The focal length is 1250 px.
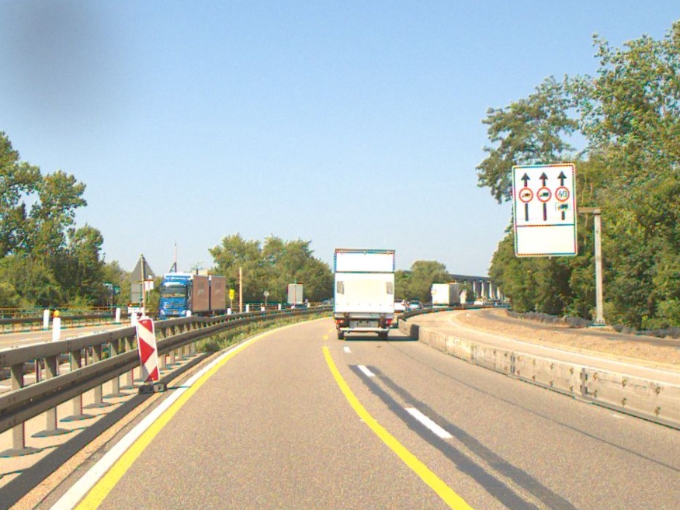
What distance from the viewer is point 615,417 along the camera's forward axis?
16.7 metres

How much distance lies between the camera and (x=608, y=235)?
2541 inches

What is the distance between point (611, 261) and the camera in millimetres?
62457

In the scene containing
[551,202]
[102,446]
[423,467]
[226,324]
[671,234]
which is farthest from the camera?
[551,202]

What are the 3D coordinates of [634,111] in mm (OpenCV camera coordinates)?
(14423, -6710, 62601)

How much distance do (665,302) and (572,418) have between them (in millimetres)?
35232

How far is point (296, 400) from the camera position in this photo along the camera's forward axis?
62.7ft

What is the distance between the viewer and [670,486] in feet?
34.5

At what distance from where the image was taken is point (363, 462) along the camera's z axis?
38.5 feet

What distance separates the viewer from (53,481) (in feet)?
33.7

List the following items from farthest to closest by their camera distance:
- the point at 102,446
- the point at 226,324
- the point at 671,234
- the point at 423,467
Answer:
1. the point at 671,234
2. the point at 226,324
3. the point at 102,446
4. the point at 423,467

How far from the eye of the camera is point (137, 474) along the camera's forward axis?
10.7 metres

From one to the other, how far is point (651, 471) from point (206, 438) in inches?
192

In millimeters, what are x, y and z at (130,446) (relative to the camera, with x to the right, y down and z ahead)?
(-2157, 1878, 12770)

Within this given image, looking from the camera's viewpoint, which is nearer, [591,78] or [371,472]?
[371,472]

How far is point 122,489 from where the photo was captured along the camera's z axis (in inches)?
385

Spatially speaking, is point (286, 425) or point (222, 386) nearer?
point (286, 425)

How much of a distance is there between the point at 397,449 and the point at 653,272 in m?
46.4

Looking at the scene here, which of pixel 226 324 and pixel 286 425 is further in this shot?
pixel 226 324

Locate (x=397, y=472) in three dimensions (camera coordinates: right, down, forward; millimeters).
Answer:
(513, 1835, 11104)

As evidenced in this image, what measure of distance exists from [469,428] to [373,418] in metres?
1.52

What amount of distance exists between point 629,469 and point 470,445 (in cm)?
208

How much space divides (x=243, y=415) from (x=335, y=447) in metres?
3.65
